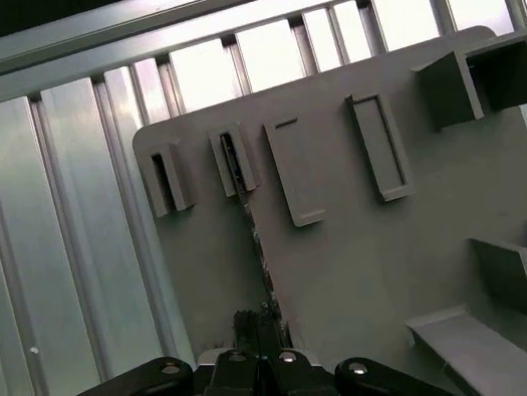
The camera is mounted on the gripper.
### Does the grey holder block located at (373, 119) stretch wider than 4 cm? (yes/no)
no

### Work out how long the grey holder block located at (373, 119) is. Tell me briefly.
Judging from the image, the grey holder block located at (373, 119) is about 5.5 cm long.

